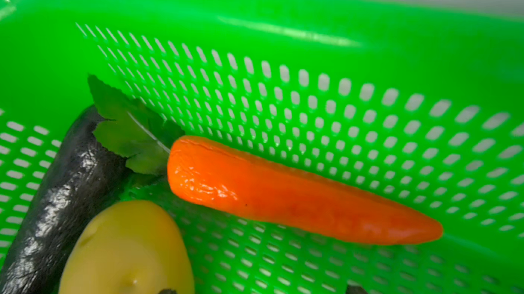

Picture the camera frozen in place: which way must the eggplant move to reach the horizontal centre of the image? Right
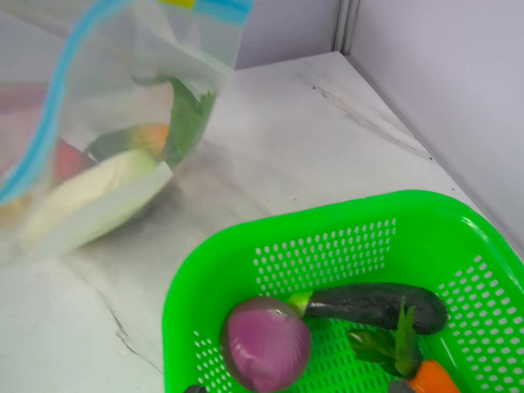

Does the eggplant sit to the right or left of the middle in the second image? Right
